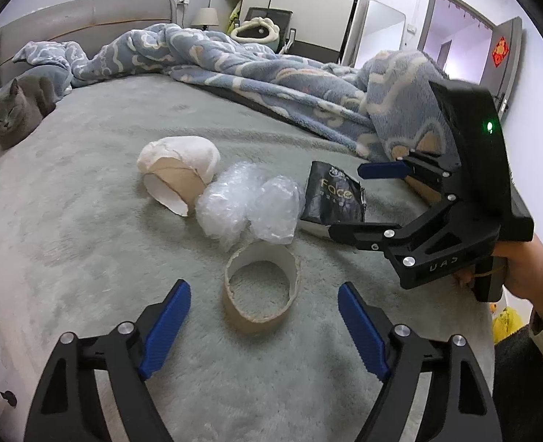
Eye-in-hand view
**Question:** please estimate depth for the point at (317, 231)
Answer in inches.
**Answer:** 6.6 inches

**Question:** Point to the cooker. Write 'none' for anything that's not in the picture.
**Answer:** none

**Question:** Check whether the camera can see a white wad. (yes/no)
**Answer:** Yes

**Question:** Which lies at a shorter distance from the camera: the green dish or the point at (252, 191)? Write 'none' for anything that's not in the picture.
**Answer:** none

